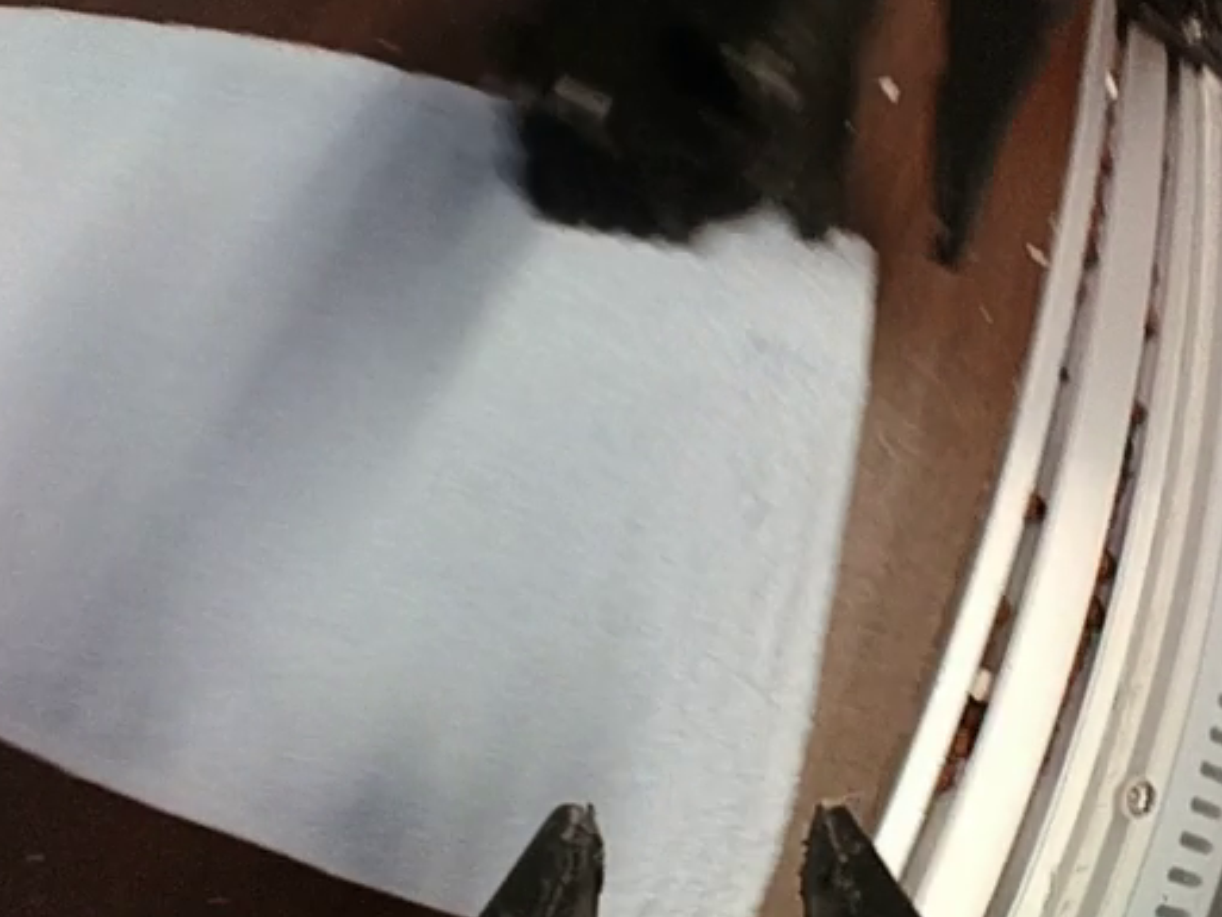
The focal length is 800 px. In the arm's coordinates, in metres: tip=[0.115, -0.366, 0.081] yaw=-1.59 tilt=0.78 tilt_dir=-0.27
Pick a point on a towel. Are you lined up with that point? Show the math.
Towel: pixel (370, 518)
Where the gripper would land, going straight down: (617, 783)
Gap right in the picture ≈ -0.055 m
Gap up in the picture ≈ 0.053 m
Picture right, in the arm's axes = (cos(yaw), sin(yaw)) = (cos(-1.59), sin(-1.59)) = (-0.019, -1.000)
Picture up, in the arm's axes = (-sin(yaw), cos(yaw)) = (1.000, -0.019)
Move = gap right · picture right + gap up · picture up = -0.055 · (-0.019, -1.000) + 0.053 · (1.000, -0.019) = (0.054, 0.054) m
Target = tip + move = (0.115, -0.366) + (0.054, 0.054) = (0.169, -0.312) m
Distance to move = √(0.054² + 0.054²) = 0.076 m
Lined up (within 0.02 m)? 0.076 ≥ 0.02, so no
